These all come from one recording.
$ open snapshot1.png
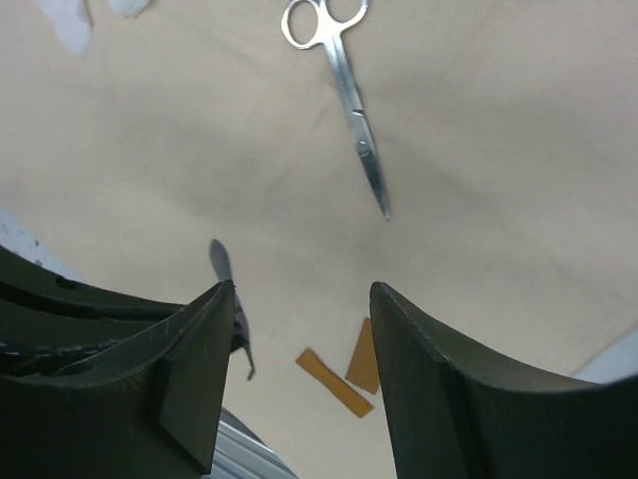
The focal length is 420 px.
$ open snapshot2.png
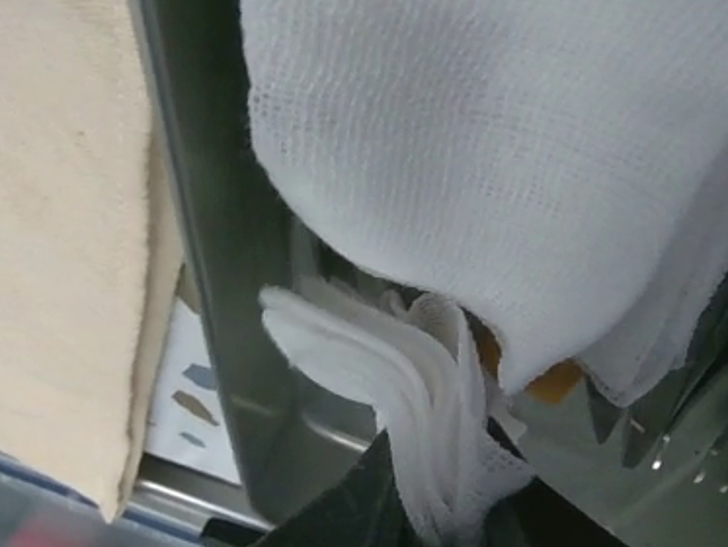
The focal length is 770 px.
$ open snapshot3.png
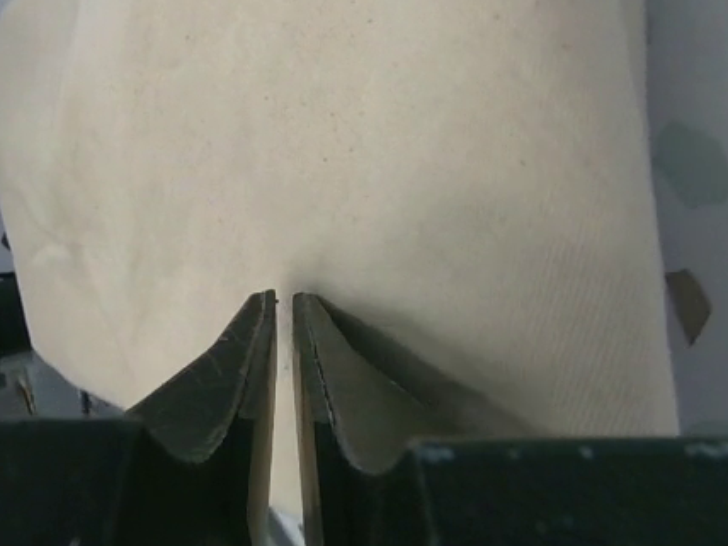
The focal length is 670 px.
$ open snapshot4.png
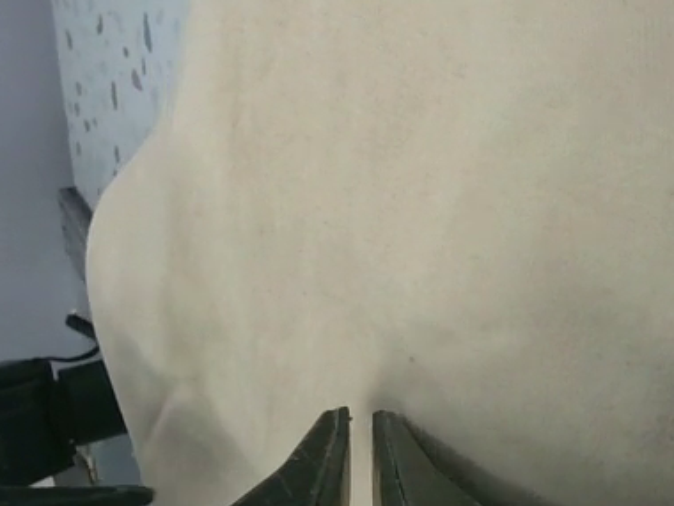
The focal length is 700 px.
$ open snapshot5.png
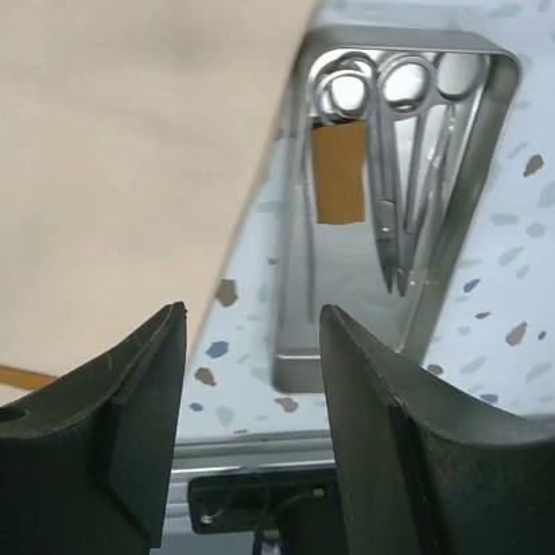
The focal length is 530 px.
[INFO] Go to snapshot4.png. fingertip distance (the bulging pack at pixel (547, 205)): 7 cm.
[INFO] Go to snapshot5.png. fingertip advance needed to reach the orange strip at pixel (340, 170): 11 cm.
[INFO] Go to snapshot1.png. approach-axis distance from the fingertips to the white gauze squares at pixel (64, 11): 26 cm.
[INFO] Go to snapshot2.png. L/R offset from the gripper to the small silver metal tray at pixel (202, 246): 3 cm to the left.
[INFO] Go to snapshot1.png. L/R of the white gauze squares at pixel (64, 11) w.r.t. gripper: Left.
